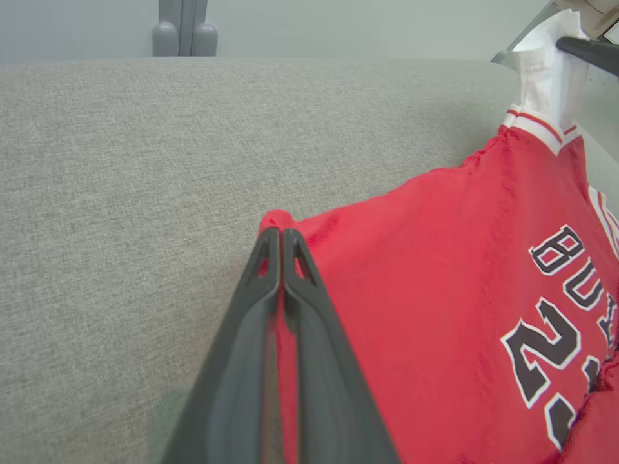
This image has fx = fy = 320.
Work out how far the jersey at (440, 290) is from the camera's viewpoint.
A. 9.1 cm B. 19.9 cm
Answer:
B.
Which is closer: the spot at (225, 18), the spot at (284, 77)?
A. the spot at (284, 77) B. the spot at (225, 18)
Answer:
A.
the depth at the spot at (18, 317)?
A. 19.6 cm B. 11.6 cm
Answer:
B.
